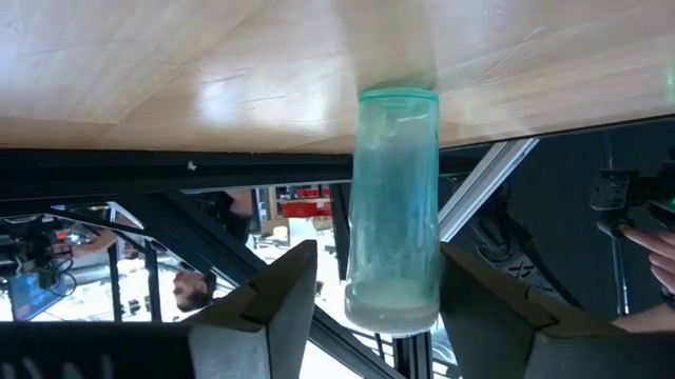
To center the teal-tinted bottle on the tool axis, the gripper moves 3 millimeters to the right and 24 millimeters up.
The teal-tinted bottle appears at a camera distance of 83 millimeters.
